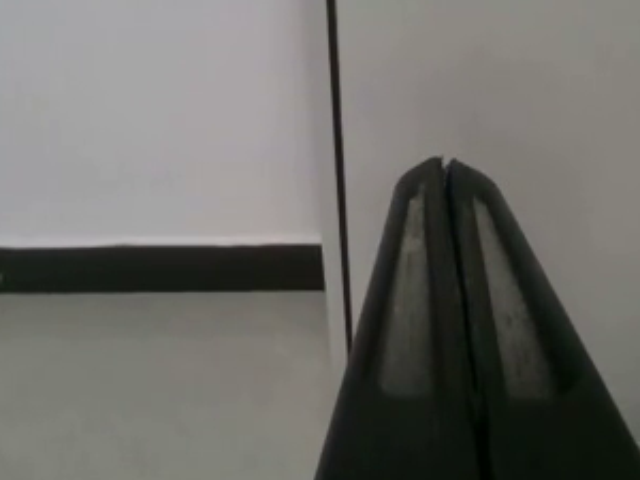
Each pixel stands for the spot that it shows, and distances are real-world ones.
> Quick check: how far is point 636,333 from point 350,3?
Roughly 226 millimeters
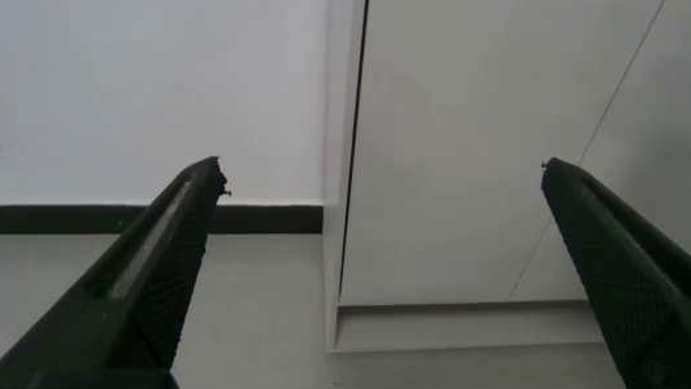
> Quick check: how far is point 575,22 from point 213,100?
Roughly 407 millimeters
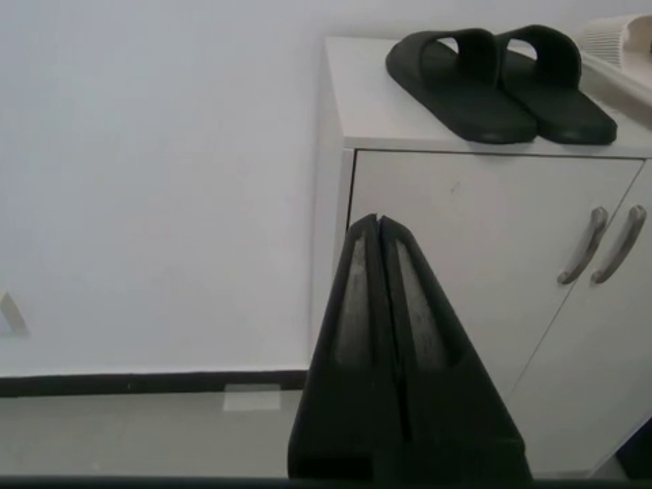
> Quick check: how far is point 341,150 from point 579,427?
Roughly 498 millimeters
